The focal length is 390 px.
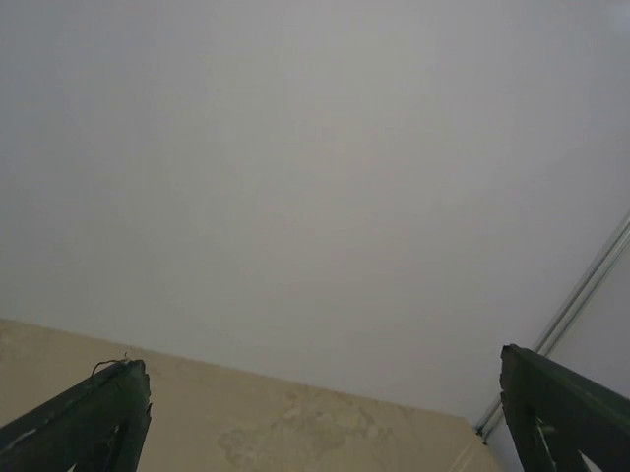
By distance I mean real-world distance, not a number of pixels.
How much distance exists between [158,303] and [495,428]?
881 millimetres

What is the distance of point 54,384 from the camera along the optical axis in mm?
551

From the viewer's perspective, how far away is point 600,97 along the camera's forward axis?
0.71 metres

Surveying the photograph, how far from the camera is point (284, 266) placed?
0.69 metres

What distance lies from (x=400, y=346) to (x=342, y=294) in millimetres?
204

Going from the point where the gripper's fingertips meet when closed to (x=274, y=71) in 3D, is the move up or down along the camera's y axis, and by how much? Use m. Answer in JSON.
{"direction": "up", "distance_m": 0.276}

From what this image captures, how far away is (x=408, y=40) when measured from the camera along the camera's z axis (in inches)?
22.94

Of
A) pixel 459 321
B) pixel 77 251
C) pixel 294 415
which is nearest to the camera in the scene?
pixel 77 251

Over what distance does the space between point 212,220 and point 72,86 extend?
265mm

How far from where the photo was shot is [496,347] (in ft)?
2.98

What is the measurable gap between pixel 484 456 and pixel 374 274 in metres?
0.53

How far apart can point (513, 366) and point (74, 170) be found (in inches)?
24.73

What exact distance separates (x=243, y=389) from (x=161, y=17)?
62.0 cm

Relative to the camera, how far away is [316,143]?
616 millimetres

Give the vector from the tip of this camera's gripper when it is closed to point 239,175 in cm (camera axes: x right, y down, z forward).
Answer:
(-12.3, -13.2, 51.5)

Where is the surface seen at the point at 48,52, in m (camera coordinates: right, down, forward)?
(-0.347, -0.240, 0.493)

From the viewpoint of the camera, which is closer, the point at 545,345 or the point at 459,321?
the point at 459,321

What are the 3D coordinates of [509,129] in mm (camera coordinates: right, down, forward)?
(346, -194, 684)

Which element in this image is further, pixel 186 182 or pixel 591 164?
pixel 591 164

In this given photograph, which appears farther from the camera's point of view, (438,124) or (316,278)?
(316,278)

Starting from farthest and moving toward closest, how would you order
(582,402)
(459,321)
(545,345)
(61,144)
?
(545,345) > (459,321) > (61,144) > (582,402)

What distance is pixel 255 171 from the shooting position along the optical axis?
61.3cm

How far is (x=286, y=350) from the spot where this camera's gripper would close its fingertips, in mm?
708

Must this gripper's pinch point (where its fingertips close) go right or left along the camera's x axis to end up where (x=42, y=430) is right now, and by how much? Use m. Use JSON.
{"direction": "left", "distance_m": 0.046}

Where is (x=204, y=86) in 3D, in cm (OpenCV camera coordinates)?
(-16.0, -21.6, 54.7)

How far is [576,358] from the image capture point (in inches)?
34.02

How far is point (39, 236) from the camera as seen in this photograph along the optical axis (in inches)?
22.97
